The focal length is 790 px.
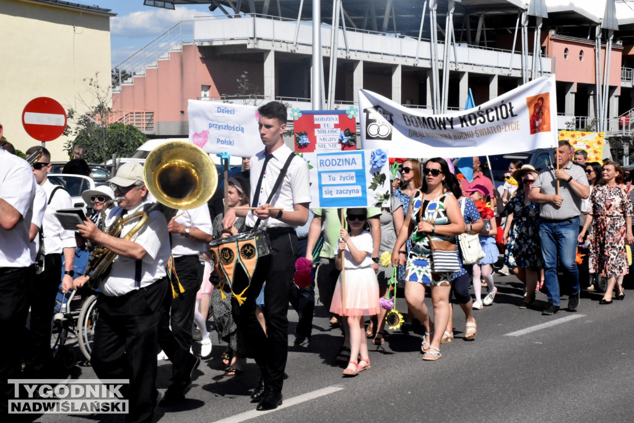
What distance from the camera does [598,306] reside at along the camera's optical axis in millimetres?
10117

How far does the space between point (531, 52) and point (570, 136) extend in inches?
1496

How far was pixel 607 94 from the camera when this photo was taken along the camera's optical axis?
54906 mm

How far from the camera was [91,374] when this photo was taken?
6.84 metres

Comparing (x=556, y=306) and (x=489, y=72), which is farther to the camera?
(x=489, y=72)

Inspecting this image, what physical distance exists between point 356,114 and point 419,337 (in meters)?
3.96

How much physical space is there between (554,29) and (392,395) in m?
54.9

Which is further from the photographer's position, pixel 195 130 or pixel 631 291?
pixel 631 291

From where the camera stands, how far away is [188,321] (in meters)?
6.16

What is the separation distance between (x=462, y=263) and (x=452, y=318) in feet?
2.26

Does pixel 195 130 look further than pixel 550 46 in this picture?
No

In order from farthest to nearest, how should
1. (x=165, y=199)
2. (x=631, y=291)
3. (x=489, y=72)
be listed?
(x=489, y=72)
(x=631, y=291)
(x=165, y=199)

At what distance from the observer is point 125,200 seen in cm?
504

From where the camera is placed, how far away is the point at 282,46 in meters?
37.2

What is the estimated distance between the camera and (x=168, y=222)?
5.19 metres

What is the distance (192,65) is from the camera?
3806 centimetres

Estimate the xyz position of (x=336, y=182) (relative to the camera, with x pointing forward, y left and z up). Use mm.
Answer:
(7086, -174, 260)

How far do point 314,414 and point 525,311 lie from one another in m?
4.95

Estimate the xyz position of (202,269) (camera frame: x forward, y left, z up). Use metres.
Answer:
(6.54, 0.95, -0.48)

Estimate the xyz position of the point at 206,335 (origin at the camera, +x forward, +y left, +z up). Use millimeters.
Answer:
(7578, 1056, -1189)

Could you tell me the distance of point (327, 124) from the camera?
10.5 meters

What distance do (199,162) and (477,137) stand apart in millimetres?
4894

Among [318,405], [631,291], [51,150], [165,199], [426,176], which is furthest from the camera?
[51,150]
